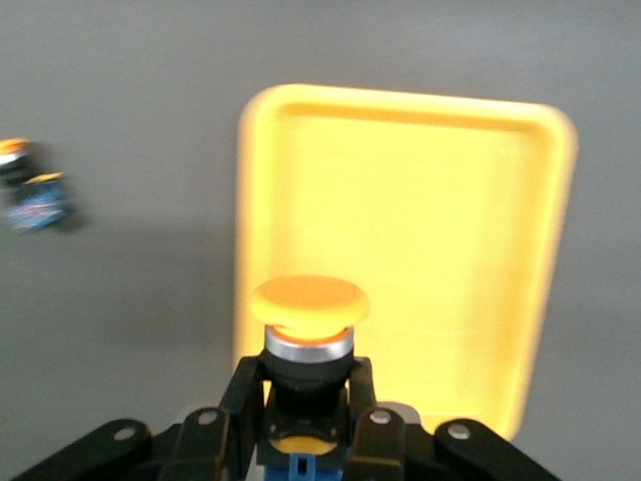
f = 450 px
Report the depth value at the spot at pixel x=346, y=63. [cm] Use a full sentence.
The photo places the spot at pixel x=346, y=63 at a depth of 38 centimetres.
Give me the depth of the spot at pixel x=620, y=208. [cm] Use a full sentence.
The spot at pixel x=620, y=208 appears at a camera distance of 41 centimetres.
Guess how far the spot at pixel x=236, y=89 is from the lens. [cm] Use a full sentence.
The distance from the camera to the spot at pixel x=236, y=89 is 38 centimetres.
